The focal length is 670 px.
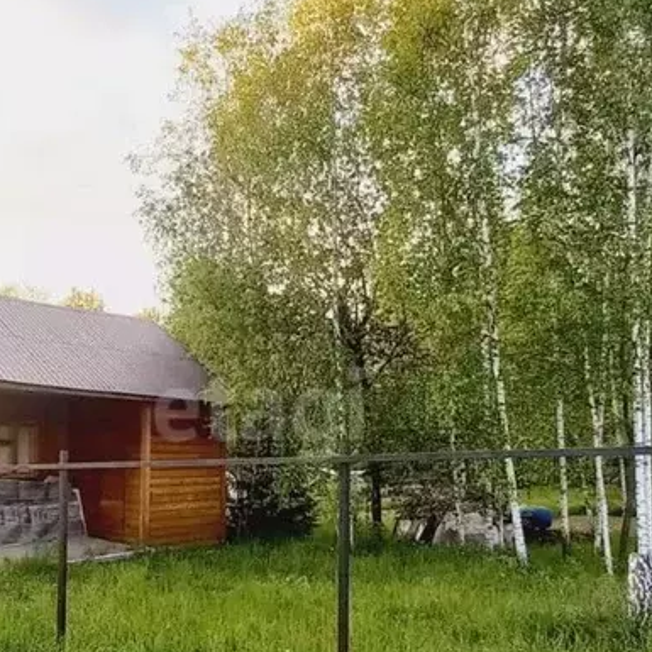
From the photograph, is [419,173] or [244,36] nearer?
[419,173]

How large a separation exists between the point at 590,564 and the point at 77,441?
28.9 ft

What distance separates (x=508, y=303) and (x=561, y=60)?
2.54 m

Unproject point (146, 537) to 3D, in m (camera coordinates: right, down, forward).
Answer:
(-2.82, 3.33, 9.86)

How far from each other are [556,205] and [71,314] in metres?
8.56

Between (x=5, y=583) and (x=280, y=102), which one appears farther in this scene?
(x=280, y=102)

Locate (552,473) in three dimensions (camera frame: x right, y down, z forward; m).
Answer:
(3.11, 2.11, 9.42)

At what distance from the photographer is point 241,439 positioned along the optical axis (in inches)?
435

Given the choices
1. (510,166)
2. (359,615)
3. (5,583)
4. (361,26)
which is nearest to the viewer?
(359,615)

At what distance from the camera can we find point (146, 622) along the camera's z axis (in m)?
4.70

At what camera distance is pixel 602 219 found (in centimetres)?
685

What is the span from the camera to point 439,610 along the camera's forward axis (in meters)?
5.49

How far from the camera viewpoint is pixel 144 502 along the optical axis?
1003 centimetres

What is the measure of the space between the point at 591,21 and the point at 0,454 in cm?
1068

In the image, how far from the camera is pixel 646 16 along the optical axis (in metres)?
6.58

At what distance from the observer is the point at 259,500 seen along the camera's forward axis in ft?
37.4

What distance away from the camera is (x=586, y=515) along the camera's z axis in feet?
48.5

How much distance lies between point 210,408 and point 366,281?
3538 millimetres

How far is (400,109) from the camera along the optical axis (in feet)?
27.5

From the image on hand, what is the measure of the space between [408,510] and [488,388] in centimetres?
294

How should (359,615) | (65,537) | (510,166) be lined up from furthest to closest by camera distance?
(510,166)
(359,615)
(65,537)

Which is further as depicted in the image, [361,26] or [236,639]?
[361,26]

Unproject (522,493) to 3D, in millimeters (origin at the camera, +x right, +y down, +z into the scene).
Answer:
(2967, 2627, 10297)
